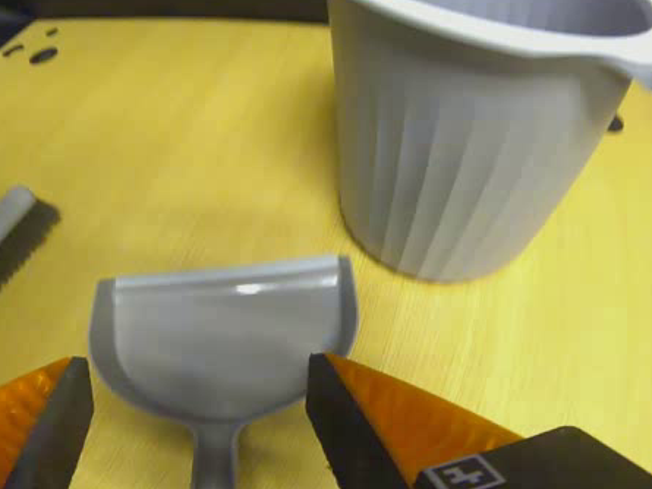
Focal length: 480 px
### Taking the surface at x=362, y=28 as the closer one, how much farther is the dustpan near x=223, y=346?
That's about 15.1 cm.

### Between the surface at x=128, y=297 and the garbage bin near x=475, y=97, which is further from where the shot was taken?
the surface at x=128, y=297

### Give me the depth of the surface at x=78, y=46.
64.2 cm, roughly.

### Along the viewing direction, how far away is the surface at x=391, y=176?
It's roughly 28.0 cm from the lens.

### Compared with the surface at x=153, y=434, is the surface at x=460, y=274 closer to the camera?
nope

### what is distance of the surface at x=251, y=259 to the camera
Roughly 41.0 cm.

### Can you estimate how far the surface at x=391, y=176 is from the dustpan near x=223, y=346?
Approximately 19.7 cm.

### What's the 3D distance the garbage bin near x=475, y=97 to the surface at x=460, y=274?
Estimated: 19.9 cm.

